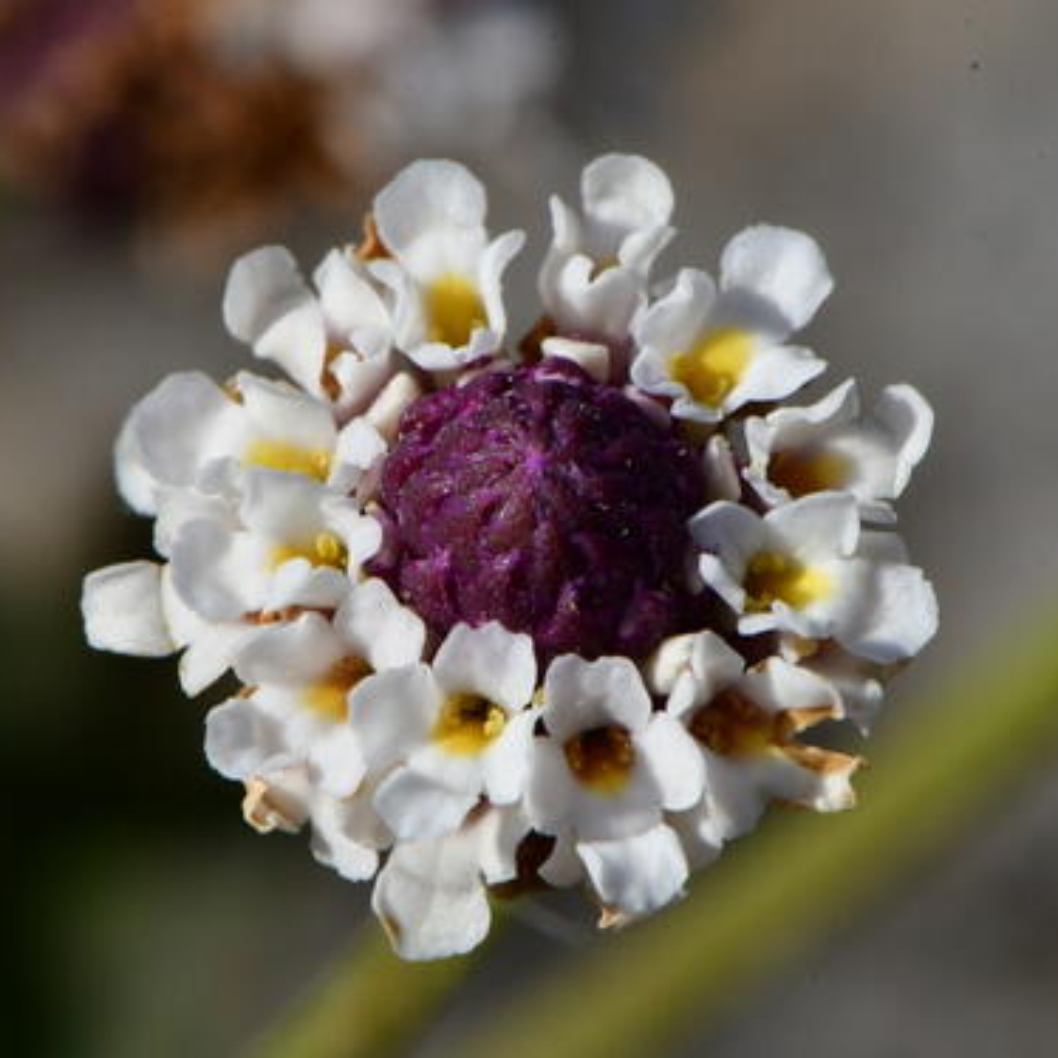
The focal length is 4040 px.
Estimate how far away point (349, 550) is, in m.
0.066
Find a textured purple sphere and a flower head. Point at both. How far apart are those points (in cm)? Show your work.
Textured purple sphere: at (541, 513), depth ~ 6.6 cm
Flower head: at (524, 555), depth ~ 6.5 cm
Offset in the image plane ~ 0.1 cm
Depth offset = 6.6 - 6.5 = 0.1 cm
Straight-line distance = sqrt(offset in the image plane**2 + depth offset**2) = sqrt(0.1**2 + 0.1**2) = 0.1 cm
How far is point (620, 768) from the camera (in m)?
0.065
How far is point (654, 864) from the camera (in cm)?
6.5
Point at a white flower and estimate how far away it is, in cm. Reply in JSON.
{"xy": [233, 439], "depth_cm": 6.8}
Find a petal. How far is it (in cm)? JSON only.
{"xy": [275, 315], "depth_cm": 7.0}
